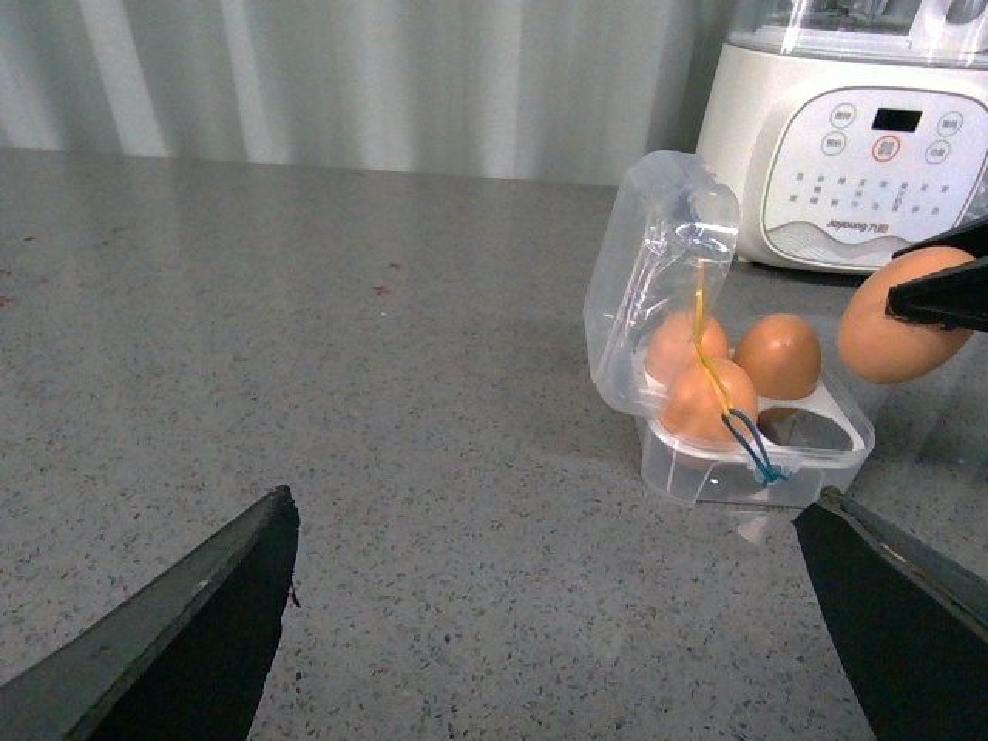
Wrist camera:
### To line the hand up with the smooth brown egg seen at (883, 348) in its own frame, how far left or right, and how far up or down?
It's 147 millimetres to the right and 42 millimetres down.

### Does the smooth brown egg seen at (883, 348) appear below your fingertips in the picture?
No.

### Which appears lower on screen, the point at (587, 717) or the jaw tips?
In the photo, the point at (587, 717) appears lower than the jaw tips.

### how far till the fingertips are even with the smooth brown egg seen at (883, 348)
About 140 millimetres.

